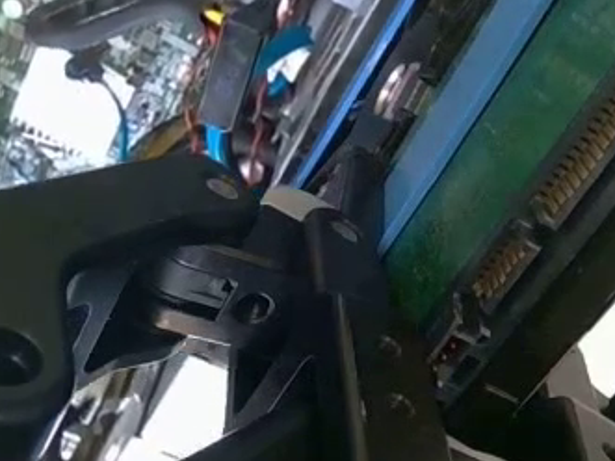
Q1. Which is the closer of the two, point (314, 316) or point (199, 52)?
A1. point (314, 316)

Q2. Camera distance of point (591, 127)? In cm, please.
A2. 9.2

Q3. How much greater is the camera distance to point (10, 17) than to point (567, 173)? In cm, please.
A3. 24.9

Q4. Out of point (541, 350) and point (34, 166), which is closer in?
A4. point (541, 350)

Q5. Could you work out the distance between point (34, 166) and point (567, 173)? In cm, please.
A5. 33.0

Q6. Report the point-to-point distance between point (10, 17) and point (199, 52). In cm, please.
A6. 8.5

